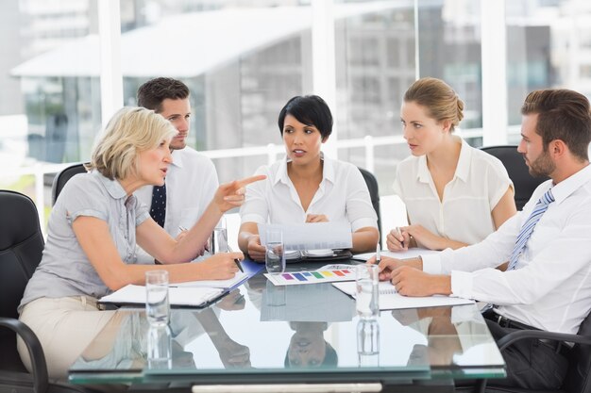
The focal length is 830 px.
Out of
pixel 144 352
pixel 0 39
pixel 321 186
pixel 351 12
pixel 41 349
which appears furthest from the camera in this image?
pixel 351 12

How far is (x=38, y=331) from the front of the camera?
2551 mm

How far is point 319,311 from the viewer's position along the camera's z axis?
7.68 feet

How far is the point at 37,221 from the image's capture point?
3082 millimetres

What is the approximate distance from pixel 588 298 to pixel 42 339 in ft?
5.46

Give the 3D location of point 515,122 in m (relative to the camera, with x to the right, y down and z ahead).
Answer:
(1.95, -0.66, 7.39)

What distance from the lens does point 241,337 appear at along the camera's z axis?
6.87 ft

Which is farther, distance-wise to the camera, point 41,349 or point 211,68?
point 211,68

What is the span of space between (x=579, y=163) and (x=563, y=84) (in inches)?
193

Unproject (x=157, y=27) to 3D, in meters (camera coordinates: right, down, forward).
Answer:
(-1.03, -1.26, 6.21)

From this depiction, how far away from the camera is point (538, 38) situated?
287 inches

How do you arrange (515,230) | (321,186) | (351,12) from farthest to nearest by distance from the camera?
(351,12)
(321,186)
(515,230)

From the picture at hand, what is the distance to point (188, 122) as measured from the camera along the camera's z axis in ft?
12.5

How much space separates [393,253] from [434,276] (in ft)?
2.14

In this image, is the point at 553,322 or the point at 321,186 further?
the point at 321,186

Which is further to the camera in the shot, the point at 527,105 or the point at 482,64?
the point at 482,64

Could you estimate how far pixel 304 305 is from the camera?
2420 millimetres

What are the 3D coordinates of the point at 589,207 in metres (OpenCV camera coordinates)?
(0.89, 0.03, 2.53)

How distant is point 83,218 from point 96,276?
24cm

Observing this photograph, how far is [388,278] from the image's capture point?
269cm

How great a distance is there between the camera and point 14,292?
2926 mm

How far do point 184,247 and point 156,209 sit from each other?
647 millimetres

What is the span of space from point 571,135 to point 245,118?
4213mm
